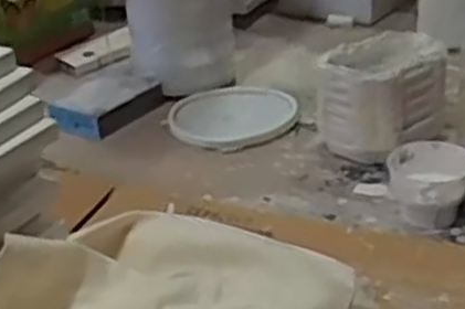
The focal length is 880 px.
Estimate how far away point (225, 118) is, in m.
0.875
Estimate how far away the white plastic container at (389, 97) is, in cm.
79.3
